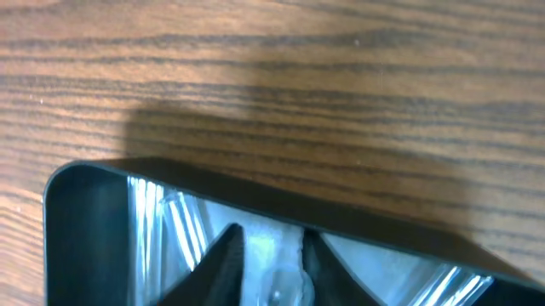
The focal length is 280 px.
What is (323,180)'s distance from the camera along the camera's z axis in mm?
131

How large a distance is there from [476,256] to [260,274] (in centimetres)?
9.5

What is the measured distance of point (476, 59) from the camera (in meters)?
0.112

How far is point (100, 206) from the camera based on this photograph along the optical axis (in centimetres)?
13.1

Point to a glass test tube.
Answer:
(279, 285)

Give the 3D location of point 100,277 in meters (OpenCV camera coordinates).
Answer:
(-0.086, 0.062, 0.140)

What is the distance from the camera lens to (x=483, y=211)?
121 mm

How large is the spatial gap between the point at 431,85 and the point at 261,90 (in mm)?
72

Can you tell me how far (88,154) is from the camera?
15.8 cm

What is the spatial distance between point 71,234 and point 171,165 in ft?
0.170

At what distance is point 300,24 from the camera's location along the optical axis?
12.2 cm

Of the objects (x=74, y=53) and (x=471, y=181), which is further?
(x=74, y=53)

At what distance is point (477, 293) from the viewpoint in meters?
0.121

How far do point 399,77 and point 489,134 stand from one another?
0.146ft

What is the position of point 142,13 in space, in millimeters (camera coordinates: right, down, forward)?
(-63, -70, 136)

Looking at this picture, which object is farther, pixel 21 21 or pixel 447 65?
pixel 21 21

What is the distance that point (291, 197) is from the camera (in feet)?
0.413
